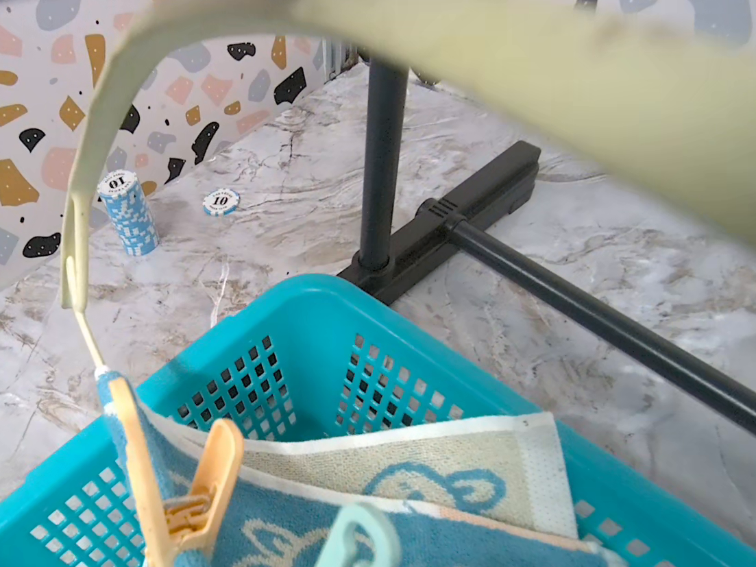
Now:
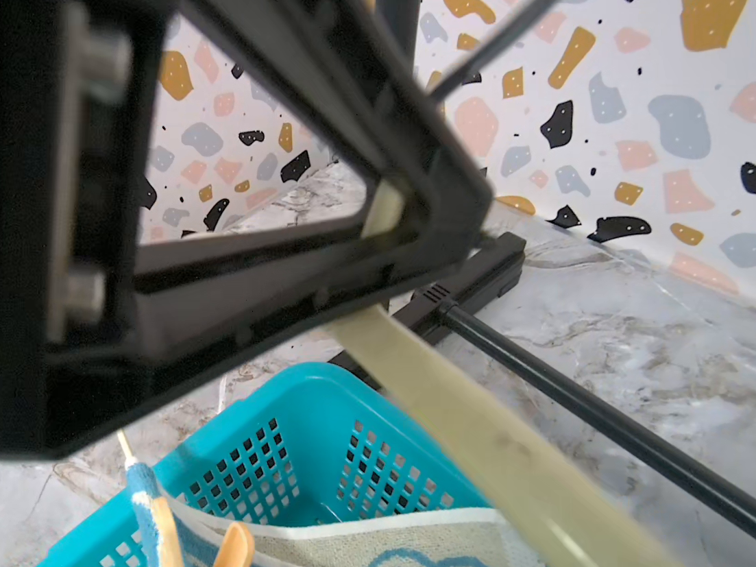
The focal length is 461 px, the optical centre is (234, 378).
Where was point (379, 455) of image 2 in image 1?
[382, 371]
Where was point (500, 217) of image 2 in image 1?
[513, 125]
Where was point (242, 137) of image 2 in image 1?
[232, 50]
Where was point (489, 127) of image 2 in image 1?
[503, 24]
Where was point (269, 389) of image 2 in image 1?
[262, 303]
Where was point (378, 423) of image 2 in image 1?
[381, 334]
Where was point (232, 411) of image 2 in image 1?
[223, 325]
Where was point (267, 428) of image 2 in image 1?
[261, 347]
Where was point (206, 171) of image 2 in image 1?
[193, 90]
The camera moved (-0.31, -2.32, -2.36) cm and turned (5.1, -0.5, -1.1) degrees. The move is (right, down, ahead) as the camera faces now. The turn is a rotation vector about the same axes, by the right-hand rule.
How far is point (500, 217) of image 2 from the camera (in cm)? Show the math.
Same point in image 1: (513, 125)
Lens distortion: small, but non-square pixels can throw off triangulation
Depth by eye ≈ 53.2 cm
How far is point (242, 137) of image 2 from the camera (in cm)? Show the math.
Same point in image 1: (232, 50)
Lens distortion: small, but non-square pixels can throw off triangulation
Depth by eye ≈ 62.7 cm
